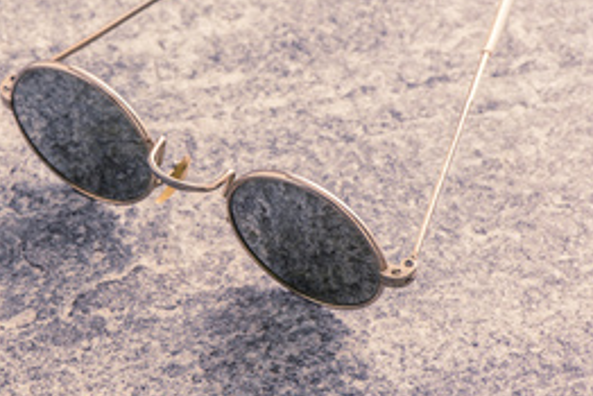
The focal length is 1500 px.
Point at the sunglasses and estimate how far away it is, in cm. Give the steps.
Pixel: (254, 200)
Endpoints: (1, 87), (431, 218)
Span in the image = sqrt((431 - 1)**2 + (218 - 87)**2) = 450 px
Physical span ~ 12.1 cm
Distance = focal length * physical span / span in the image = 1500 * 12.1 / 450 = 40.3 cm
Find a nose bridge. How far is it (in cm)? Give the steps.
Pixel: (179, 182)
Endpoints: (148, 159), (227, 188)
Span in the image = sqrt((227 - 148)**2 + (188 - 159)**2) = 84 px
Physical span ~ 2.2 cm
Distance = focal length * physical span / span in the image = 1500 * 2.2 / 84 = 39.3 cm
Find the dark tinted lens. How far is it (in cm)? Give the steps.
Pixel: (306, 240)
Endpoints: (236, 188), (376, 293)
Span in the image = sqrt((376 - 236)**2 + (293 - 188)**2) = 175 px
Physical span ~ 4.6 cm
Distance = focal length * physical span / span in the image = 1500 * 4.6 / 175 = 39.4 cm
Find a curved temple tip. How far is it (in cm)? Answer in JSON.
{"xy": [501, 14], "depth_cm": 43.7}
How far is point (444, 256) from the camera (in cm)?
41.8
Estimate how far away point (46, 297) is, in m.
0.41
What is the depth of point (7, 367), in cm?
39.6
